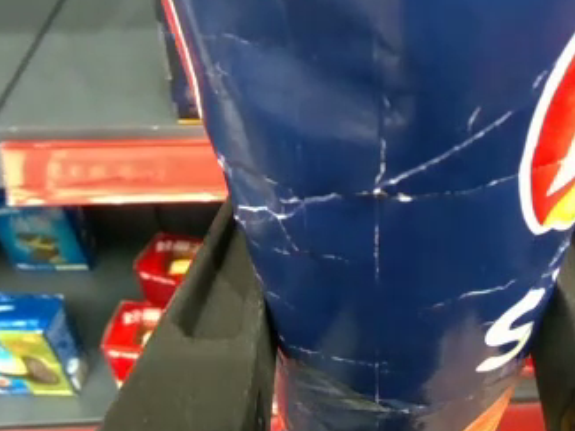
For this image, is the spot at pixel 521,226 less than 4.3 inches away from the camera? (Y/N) Y.
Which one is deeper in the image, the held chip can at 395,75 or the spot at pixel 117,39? The spot at pixel 117,39.
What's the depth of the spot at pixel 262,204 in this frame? 70 millimetres.
